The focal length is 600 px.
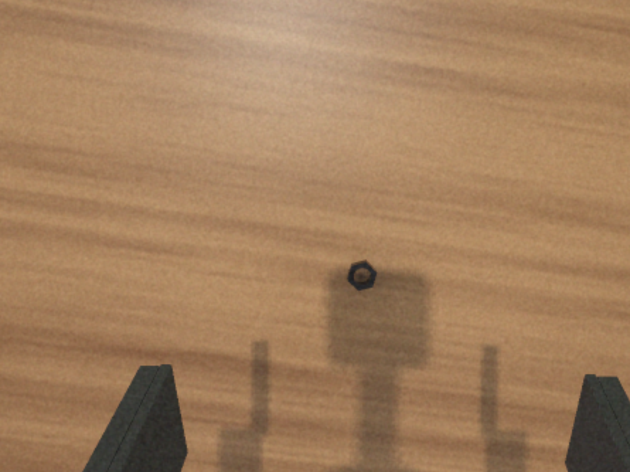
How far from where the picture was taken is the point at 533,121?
0.212 metres

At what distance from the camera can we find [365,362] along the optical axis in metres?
0.226

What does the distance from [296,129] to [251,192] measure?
0.028 metres

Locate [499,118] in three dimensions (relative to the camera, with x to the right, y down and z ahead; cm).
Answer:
(6.7, -4.3, 21.2)

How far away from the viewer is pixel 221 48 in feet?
0.693

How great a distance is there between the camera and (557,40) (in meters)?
0.208

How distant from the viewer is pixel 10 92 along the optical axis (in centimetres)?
21.5

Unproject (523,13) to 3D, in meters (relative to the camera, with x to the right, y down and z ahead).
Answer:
(0.074, -0.079, 0.207)

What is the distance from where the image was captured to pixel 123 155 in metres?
0.217

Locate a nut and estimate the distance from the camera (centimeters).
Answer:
(361, 284), 21.8 centimeters

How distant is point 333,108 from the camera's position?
21.3 centimetres

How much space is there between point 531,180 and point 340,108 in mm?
75

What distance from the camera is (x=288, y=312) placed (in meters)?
0.224

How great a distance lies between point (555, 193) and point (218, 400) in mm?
148
